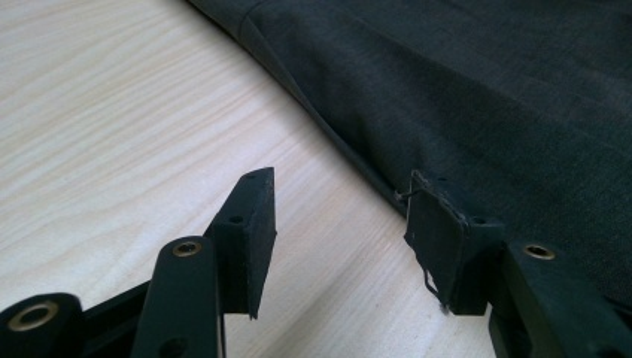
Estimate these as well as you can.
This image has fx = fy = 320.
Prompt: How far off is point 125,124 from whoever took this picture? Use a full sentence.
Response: Point 125,124 is at a depth of 18.1 cm.

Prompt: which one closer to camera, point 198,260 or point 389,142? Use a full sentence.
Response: Comparing point 198,260 with point 389,142, the nearer to the camera is point 198,260.

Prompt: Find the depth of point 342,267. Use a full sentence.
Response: The distance between the lens and point 342,267 is 15.4 cm.

